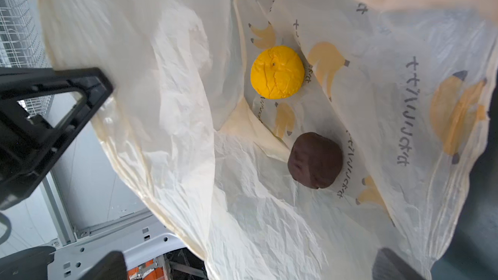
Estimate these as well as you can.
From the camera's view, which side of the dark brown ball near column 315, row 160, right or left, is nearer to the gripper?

Left

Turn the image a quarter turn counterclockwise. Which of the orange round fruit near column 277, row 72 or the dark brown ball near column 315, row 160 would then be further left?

The orange round fruit

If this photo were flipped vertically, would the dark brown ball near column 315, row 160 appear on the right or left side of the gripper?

Right

